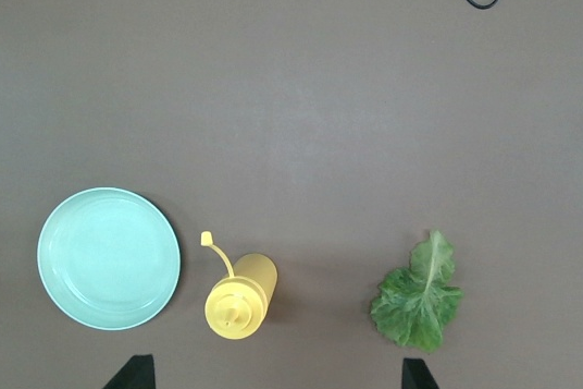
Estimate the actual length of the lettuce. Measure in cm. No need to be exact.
around 16 centimetres
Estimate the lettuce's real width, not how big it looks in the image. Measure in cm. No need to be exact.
around 11 centimetres
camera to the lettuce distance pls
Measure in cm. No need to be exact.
around 58 centimetres
